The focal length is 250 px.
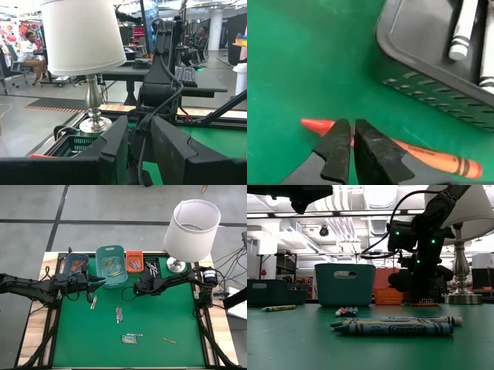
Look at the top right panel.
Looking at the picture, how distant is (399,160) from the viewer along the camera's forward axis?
0.072 meters

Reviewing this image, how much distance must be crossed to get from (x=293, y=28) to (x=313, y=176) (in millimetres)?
88

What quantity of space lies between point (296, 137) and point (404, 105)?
0.189 ft

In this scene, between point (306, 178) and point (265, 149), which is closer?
point (306, 178)

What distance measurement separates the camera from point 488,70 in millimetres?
146

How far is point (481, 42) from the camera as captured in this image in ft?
0.523

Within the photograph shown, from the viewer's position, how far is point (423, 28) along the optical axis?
149mm

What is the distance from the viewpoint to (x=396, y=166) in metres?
0.068

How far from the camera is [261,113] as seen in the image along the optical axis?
11.0 cm

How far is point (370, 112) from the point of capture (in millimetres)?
128

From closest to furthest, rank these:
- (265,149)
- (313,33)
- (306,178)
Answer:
1. (306,178)
2. (265,149)
3. (313,33)

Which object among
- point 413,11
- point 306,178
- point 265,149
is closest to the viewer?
point 306,178

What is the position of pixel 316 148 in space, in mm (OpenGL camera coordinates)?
(-17, -17, -76)

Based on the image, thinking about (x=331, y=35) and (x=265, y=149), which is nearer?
(x=265, y=149)

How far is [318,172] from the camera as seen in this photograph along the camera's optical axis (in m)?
0.062

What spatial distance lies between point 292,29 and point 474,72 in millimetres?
105

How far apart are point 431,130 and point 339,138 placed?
67 millimetres

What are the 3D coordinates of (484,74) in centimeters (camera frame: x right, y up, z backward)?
(6.1, 1.0, -14.7)

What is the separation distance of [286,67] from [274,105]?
0.78 inches

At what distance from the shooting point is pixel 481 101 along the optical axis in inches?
3.48

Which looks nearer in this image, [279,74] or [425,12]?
[279,74]

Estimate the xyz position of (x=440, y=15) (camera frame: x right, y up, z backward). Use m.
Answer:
(0.040, 0.045, -0.155)
